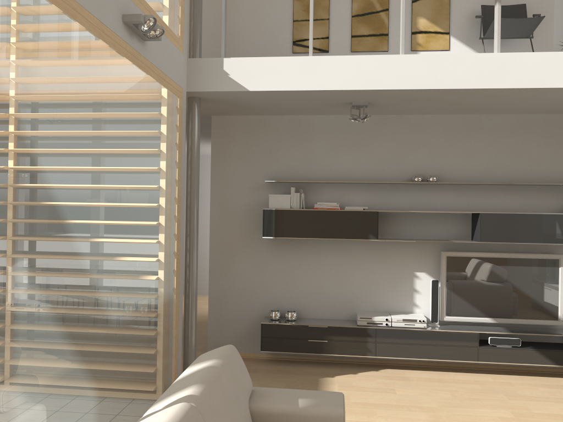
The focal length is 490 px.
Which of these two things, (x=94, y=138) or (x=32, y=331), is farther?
(x=94, y=138)

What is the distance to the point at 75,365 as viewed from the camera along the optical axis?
2583mm

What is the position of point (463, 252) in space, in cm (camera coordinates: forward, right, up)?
(511, 191, -43)

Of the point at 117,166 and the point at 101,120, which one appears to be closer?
the point at 101,120

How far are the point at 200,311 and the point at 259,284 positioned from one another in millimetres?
2746

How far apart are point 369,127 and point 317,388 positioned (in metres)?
2.74

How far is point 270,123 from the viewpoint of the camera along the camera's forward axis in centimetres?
543

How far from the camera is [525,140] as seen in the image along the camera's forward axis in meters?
5.13

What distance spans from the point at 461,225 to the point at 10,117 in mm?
4428

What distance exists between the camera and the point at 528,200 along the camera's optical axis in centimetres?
513

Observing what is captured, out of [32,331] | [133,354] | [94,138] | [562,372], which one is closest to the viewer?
[32,331]

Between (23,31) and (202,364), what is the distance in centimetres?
177

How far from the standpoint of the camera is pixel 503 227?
486cm

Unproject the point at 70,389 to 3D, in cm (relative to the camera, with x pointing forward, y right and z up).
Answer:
(254, -110, -93)

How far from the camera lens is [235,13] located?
5.48 m

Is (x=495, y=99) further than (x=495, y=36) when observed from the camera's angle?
Yes

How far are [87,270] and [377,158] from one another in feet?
11.4

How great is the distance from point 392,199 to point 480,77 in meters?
1.60

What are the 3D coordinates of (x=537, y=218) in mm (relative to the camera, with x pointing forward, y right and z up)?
(4829, 2540, -79)

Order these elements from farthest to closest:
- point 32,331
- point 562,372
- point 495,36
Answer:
point 562,372 → point 495,36 → point 32,331

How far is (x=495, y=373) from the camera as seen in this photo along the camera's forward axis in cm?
501

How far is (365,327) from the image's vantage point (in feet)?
16.4

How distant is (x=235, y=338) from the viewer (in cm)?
546
